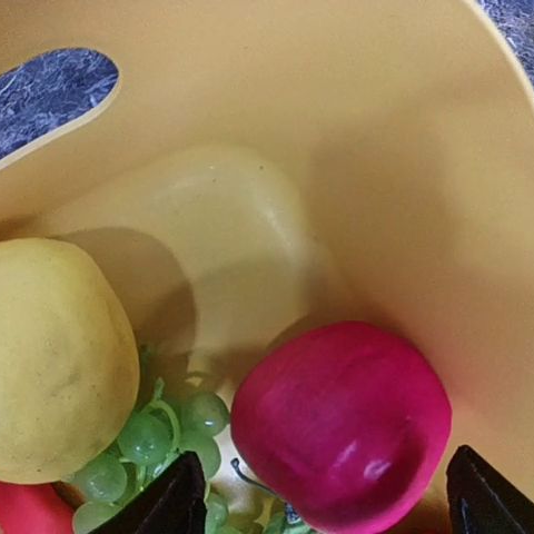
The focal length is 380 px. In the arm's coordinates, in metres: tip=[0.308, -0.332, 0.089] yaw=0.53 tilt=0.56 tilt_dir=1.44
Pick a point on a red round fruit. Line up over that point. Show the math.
Red round fruit: pixel (342, 416)
Where the gripper would land: (327, 470)
Error right in the picture ~ 0.006 m
Error up in the picture ~ 0.014 m
Picture right, in the arm's axes = (cos(yaw), sin(yaw)) = (cos(0.53), sin(0.53)) = (0.863, 0.506)
Picture up, in the arm's axes = (-sin(yaw), cos(yaw)) = (-0.506, 0.863)
Move = error right * picture right + error up * picture up = 0.006 * (0.863, 0.506) + 0.014 * (-0.506, 0.863) = (-0.002, 0.015) m
Target = tip + move = (0.308, -0.332) + (-0.002, 0.015) = (0.306, -0.317) m
Distance to move = sqrt((-0.002)**2 + 0.015**2) = 0.015 m
Lined up to begin with (within 0.02 m)? 0.015 < 0.02, so yes
